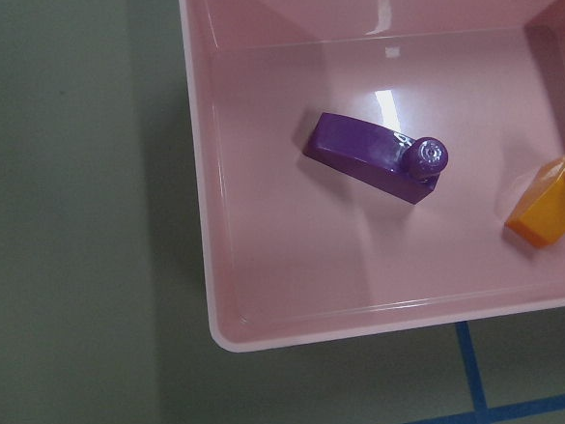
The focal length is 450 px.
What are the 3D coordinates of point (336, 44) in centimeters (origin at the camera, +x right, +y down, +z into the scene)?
(4.5, -14.0, 37.9)

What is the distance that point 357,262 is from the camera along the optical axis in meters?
0.339

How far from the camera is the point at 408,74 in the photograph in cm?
37.7

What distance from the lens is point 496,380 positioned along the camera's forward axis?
0.326 metres

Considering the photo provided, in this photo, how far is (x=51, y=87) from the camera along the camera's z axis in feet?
1.170

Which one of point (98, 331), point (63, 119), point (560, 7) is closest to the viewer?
point (98, 331)

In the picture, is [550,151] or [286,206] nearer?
[286,206]

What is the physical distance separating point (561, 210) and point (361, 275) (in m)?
0.152

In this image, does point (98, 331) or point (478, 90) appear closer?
point (98, 331)

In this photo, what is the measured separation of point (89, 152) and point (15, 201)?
0.210 feet

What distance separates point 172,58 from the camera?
36.8 cm

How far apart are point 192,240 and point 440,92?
9.30 inches

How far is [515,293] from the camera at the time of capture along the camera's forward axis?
339 millimetres

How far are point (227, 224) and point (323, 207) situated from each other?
0.244ft

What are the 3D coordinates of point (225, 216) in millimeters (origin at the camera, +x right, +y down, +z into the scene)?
(-43, 4, 339)

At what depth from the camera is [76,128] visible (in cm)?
35.0

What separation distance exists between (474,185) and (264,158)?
169 mm

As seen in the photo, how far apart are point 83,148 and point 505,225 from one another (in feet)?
1.095

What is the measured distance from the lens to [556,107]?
1.239 ft

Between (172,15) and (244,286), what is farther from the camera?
(172,15)

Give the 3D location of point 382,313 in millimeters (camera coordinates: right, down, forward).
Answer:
(70, 71, 314)

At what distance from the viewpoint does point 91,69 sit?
1.187ft

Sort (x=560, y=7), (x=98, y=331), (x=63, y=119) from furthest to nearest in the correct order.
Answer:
(x=560, y=7)
(x=63, y=119)
(x=98, y=331)
